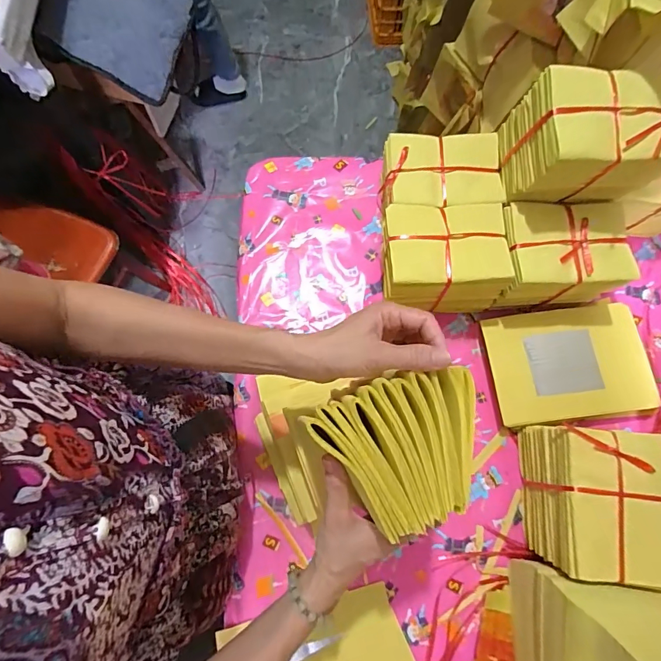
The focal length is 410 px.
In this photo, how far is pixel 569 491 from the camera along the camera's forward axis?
48.1cm

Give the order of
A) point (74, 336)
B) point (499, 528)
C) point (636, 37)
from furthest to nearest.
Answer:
1. point (499, 528)
2. point (636, 37)
3. point (74, 336)

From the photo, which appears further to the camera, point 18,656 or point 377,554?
point 377,554

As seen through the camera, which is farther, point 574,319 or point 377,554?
point 574,319

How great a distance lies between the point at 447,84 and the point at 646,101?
19.49 inches

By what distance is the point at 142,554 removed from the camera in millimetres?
279

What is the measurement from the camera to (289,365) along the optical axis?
0.351 metres

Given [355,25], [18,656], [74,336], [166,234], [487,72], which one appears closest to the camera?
[18,656]

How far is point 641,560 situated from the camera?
0.464 meters

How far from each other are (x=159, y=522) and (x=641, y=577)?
0.510 m

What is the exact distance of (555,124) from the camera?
456 mm

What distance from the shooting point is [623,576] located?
454mm

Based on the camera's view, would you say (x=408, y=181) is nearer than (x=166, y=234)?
Yes

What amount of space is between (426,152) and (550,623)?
60.4 cm

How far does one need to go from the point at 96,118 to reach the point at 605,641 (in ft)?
5.177

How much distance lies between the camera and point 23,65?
75.2 centimetres

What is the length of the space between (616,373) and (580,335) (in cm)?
7.3

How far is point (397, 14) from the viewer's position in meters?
1.499

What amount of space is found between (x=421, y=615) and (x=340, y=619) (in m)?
0.108

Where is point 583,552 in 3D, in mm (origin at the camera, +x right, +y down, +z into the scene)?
(284, 247, 461)

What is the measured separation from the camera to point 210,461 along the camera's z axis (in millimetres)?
443

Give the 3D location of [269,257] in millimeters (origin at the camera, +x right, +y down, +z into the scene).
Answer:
(-102, -124, 684)

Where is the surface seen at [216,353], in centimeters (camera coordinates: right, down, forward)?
(-9.8, 1.9, 35.6)
